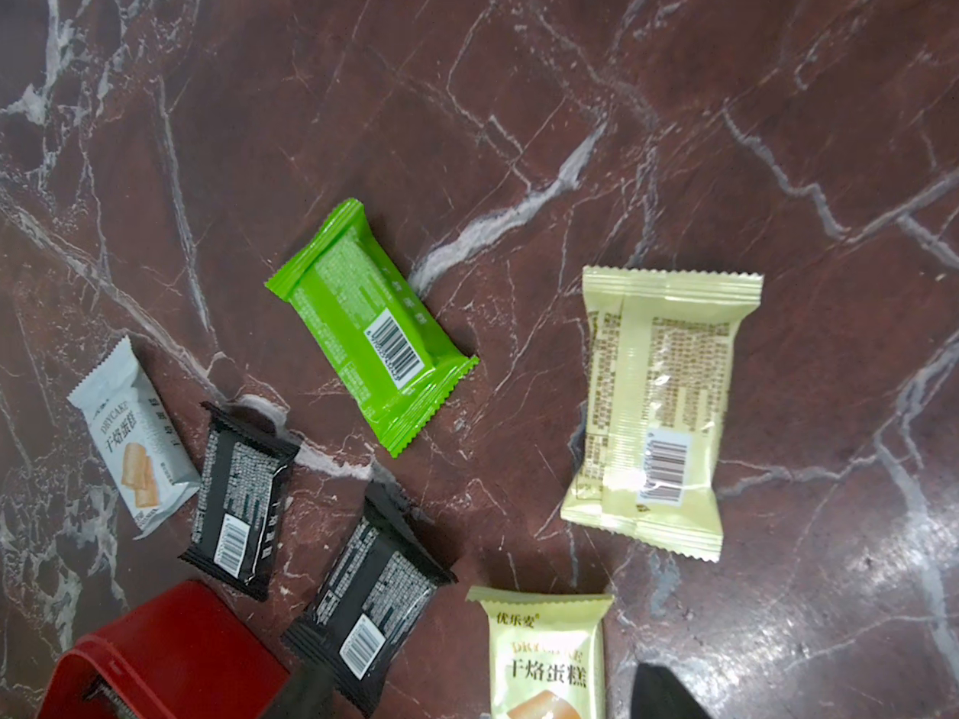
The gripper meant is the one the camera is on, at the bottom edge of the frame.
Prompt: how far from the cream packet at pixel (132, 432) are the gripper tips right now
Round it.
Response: ~24cm.

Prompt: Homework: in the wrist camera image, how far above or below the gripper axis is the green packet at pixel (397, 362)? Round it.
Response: Up: 1cm.

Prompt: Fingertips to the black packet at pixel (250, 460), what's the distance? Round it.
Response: ~18cm.

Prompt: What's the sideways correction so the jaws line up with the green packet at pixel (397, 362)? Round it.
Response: Left: 3cm.

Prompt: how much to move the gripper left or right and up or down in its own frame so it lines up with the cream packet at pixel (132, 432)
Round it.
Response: Left: 18cm; down: 4cm.

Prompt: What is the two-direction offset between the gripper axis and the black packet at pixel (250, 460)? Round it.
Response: Left: 11cm; down: 4cm.

